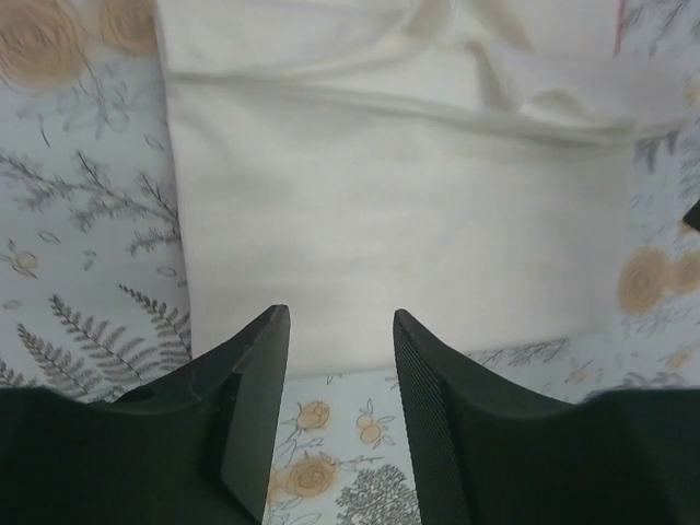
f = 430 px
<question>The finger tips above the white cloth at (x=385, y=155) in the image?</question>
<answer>No.</answer>
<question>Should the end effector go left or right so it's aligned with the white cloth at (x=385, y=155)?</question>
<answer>Easy: right.</answer>
